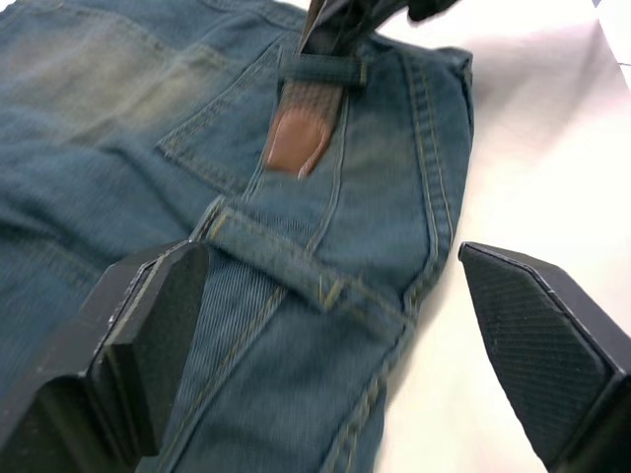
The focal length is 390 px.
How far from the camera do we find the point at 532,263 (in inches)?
3.02

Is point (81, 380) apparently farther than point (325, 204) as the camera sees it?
No

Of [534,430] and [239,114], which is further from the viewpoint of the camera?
[239,114]

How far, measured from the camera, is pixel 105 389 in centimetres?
5.7

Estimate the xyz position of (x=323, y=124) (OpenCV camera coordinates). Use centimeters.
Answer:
(0.5, -6.2, 21.7)

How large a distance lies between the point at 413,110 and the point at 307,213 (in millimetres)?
101

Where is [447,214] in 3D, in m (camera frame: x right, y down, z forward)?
(0.068, -0.011, 0.200)

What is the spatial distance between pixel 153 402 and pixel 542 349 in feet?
0.231

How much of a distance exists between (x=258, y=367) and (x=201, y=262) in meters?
0.069

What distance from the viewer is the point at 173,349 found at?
76 millimetres

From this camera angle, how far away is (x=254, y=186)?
7.82 inches

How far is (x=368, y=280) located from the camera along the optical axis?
174 mm

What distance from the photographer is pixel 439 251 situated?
186mm

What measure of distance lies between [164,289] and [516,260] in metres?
0.069

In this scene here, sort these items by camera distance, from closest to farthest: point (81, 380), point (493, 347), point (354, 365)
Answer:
point (81, 380), point (493, 347), point (354, 365)

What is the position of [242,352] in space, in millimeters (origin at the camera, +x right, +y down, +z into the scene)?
(-29, 46, 153)

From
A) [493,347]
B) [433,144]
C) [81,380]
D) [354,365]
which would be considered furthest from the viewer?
[433,144]

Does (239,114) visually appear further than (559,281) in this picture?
Yes

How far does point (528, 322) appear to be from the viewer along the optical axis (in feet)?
0.243

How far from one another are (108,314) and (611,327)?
3.20 inches

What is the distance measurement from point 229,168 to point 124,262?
135mm

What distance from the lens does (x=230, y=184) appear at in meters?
0.200

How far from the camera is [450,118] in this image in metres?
0.232
